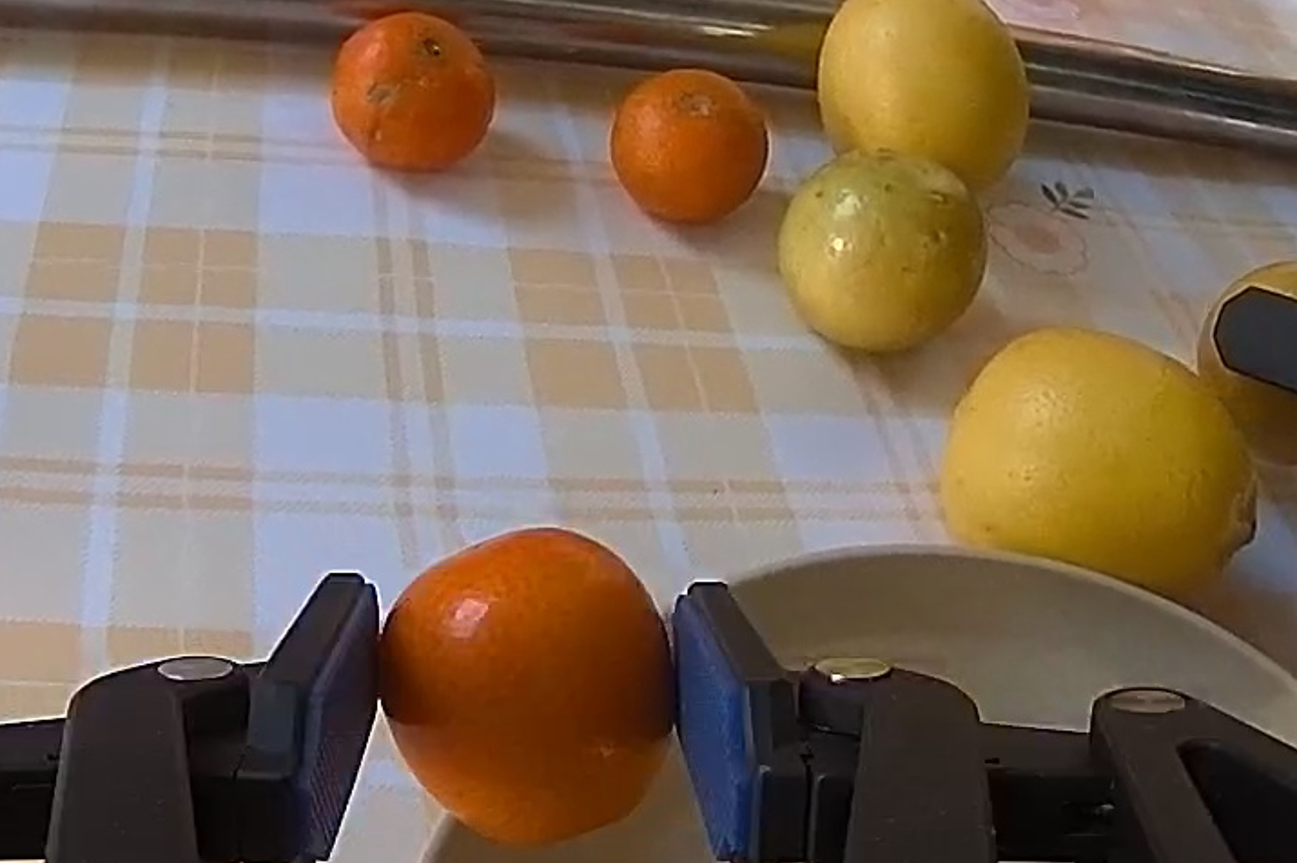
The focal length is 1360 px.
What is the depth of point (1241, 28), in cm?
50.1
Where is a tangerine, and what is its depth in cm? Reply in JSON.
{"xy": [407, 78], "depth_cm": 30.3}
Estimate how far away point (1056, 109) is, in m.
0.39
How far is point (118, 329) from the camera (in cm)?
26.5
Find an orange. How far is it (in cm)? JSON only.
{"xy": [526, 668], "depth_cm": 13.4}
